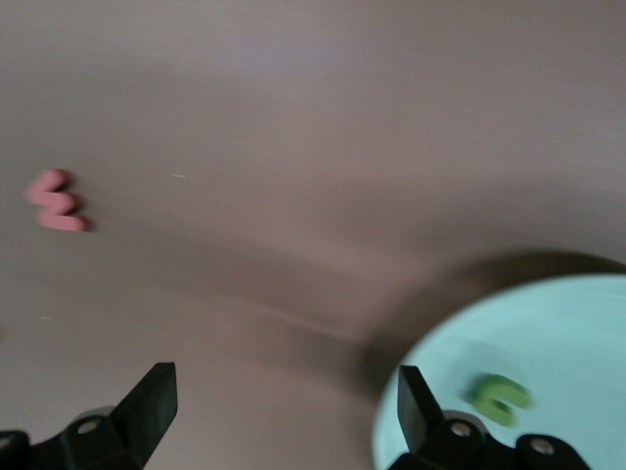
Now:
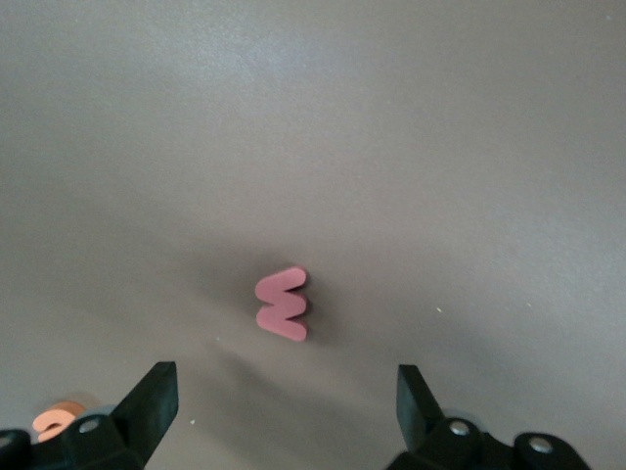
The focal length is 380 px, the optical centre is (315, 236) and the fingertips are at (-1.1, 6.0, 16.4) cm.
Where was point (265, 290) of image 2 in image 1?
[32, 193]
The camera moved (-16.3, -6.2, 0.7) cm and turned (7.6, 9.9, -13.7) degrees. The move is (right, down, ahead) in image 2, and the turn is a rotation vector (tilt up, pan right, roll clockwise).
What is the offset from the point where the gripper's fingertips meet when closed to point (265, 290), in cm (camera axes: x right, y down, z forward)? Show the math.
Match in image 1: (32, 193)
Lens distortion: small
Corrected for the turn = (32, 193) rotated by (-7.6, -9.9, 13.7) degrees = (-62, 157)
Shift in x = -62 - 265 = -327 px
Pixels from centre = -62 - 315 = -377 px
Depth = (focal length * move right - pixels from centre * move ahead) / shift = (380 * (-16.3) - (-377) * 0.7) / (-327) = (-6194 - (-263.9)) / (-327) = -5930.1 / (-327) = 18.1 cm
Right of the camera = (x - centre x) * depth / focal length = (265 - 315) * 18.1 / 380 = -2.4 cm
Down from the camera = (y - centre y) * depth / focal length = (290 - 236) * 18.1 / 380 = 2.6 cm
Offset = (right, down, depth) - fingertips = (-2.4, 2.6, 18.1) - (-1.1, 6.0, 16.4) = (-1.3, -3.4, 1.7) cm
If I closed now, would that point be between the fingertips? no
